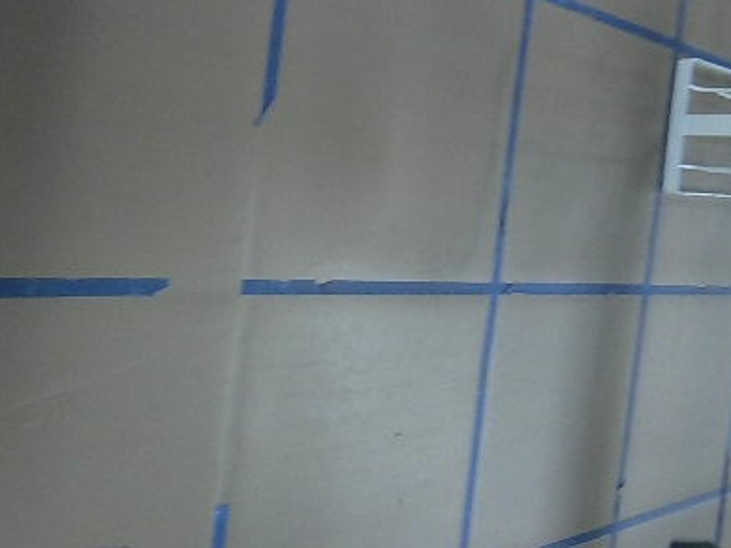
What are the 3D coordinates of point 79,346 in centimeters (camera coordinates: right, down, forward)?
(-15.5, 3.9, 46.7)

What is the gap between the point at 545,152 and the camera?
2.413ft

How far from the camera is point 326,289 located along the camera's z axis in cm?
58.5

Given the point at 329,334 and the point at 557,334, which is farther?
the point at 557,334

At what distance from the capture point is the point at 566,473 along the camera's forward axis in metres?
0.817

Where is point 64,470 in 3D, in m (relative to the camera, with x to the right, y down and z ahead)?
(-0.163, 0.107, 0.470)

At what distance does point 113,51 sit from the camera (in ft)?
1.508

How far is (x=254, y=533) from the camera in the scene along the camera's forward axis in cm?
56.7

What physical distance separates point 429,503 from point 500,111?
0.313 metres

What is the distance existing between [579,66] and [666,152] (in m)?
0.171

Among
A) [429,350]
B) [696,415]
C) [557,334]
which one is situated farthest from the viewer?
[696,415]

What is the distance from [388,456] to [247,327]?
0.561 ft

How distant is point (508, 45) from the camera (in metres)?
0.684

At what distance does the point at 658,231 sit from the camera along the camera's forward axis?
87.6 centimetres

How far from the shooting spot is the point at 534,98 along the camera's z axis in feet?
2.343

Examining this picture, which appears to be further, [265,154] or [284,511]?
[284,511]

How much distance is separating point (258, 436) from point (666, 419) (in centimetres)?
54.0

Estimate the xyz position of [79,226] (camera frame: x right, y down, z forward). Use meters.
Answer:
(-0.153, -0.026, 0.459)

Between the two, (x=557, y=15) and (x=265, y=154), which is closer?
(x=265, y=154)

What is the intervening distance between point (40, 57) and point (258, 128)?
141mm

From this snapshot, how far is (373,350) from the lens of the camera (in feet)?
2.044

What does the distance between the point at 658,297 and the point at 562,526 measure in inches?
9.79

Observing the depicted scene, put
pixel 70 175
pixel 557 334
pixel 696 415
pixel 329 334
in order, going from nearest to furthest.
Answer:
pixel 70 175, pixel 329 334, pixel 557 334, pixel 696 415
